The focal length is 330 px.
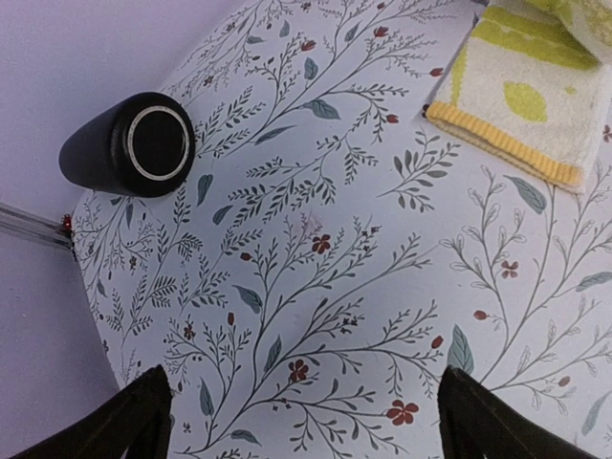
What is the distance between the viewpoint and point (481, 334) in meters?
0.167

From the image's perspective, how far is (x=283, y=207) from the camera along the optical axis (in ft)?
0.820

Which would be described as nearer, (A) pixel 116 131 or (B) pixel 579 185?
(B) pixel 579 185

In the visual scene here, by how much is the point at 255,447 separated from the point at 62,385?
0.854ft

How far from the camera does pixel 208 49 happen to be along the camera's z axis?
368mm

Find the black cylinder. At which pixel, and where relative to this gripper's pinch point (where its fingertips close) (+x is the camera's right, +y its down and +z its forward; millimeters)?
[129, 143], offset (-144, -119, 145)

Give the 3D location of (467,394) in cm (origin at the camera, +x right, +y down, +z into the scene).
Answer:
(4.5, 4.7, 7.4)

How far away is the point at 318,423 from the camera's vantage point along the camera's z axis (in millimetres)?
192

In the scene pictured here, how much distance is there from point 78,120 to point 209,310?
33.5cm

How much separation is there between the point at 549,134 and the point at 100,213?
47.9cm

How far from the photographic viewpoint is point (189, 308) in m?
0.264

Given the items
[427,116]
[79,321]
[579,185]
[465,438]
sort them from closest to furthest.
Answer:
1. [465,438]
2. [579,185]
3. [427,116]
4. [79,321]

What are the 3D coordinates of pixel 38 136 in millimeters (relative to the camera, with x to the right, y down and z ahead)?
(-362, -122, 333)

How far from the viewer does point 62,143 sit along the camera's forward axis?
0.366m

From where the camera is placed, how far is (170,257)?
29.0cm

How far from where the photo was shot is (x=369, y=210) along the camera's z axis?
0.719ft

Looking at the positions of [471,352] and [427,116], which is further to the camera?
[427,116]

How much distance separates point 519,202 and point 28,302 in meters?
0.535
